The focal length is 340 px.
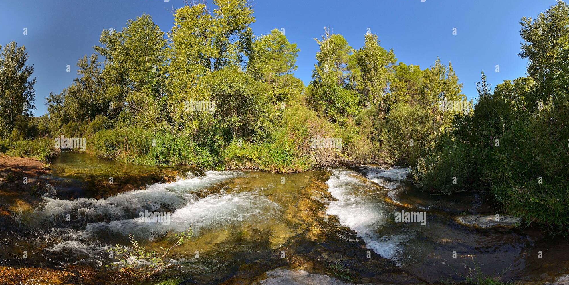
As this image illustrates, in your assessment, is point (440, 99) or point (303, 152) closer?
point (303, 152)

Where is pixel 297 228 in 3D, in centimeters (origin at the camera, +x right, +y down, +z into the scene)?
(41, 235, 937)

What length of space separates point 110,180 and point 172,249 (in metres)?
6.93

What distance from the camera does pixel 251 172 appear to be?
770 inches

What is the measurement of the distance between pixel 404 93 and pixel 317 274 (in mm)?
44580

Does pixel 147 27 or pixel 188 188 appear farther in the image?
pixel 147 27

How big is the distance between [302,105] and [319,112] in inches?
306

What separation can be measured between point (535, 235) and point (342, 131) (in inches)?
820

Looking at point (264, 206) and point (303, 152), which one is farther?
point (303, 152)

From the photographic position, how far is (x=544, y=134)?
812 cm

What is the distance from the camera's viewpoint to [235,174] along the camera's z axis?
18.4 metres

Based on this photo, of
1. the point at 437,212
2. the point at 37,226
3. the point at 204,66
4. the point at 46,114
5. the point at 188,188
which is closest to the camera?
the point at 37,226

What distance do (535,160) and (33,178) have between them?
15.7m

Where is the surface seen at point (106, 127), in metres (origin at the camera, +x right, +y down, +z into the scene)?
(-15.77, -1.36, 33.08)

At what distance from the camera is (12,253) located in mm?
7209

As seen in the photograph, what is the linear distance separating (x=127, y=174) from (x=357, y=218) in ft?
33.8

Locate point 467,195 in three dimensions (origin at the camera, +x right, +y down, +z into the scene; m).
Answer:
(7.02, 2.02, 12.24)

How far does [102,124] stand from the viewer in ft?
104

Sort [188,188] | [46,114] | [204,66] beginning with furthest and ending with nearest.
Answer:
[46,114], [204,66], [188,188]

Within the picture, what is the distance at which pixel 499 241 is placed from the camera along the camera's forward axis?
25.4 ft

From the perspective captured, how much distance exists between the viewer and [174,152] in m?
20.9

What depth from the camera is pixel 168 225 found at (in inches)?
382

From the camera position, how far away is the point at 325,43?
3920 cm
